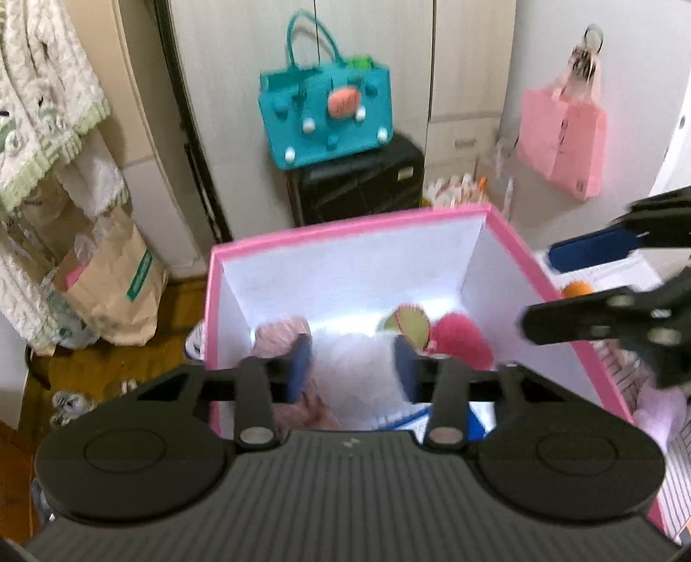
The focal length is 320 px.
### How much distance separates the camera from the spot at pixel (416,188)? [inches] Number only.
33.4

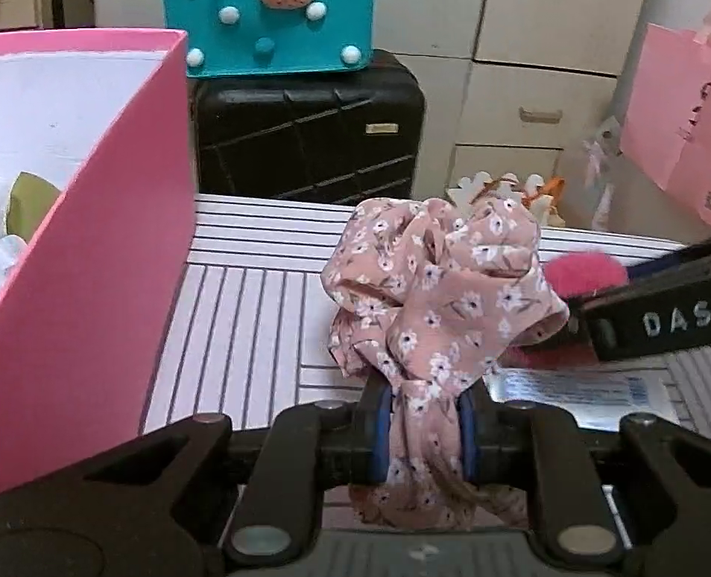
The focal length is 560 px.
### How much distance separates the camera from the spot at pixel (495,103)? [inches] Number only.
40.9

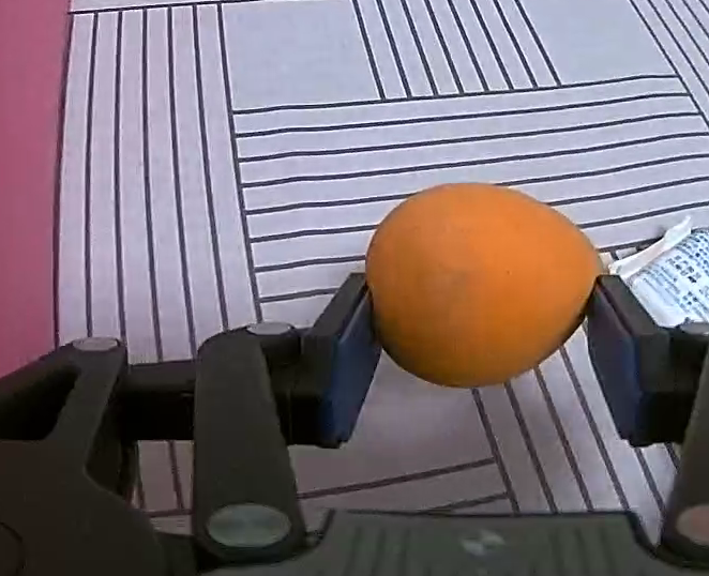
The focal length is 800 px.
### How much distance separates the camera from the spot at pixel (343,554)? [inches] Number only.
2.4

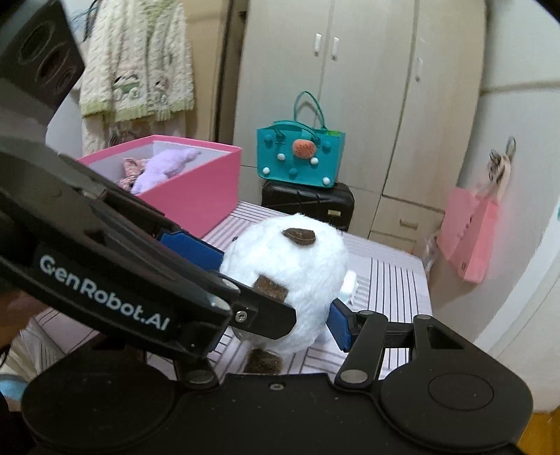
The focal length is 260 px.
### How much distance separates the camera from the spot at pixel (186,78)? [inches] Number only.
38.0

